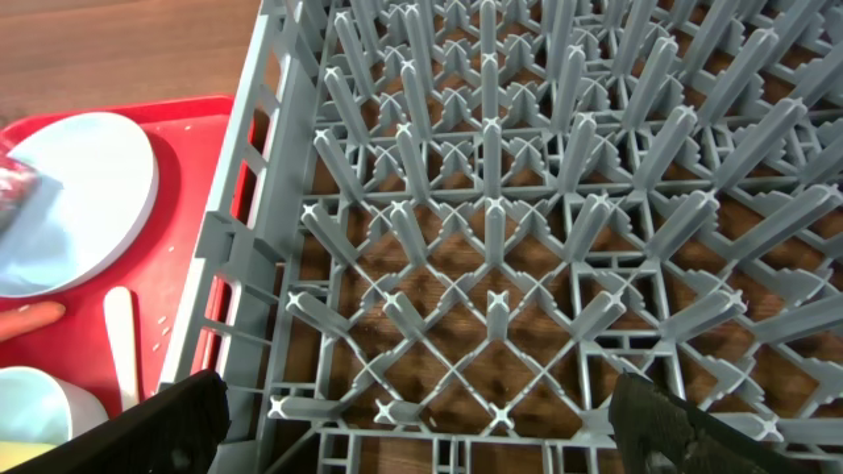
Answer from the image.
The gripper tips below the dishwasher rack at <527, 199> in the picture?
Yes.

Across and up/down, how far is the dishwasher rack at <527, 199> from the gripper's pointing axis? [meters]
0.080 meters to the right; 0.036 meters down.

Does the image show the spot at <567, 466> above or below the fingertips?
Below.

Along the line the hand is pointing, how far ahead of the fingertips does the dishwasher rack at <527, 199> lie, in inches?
Approximately 9.0 inches.

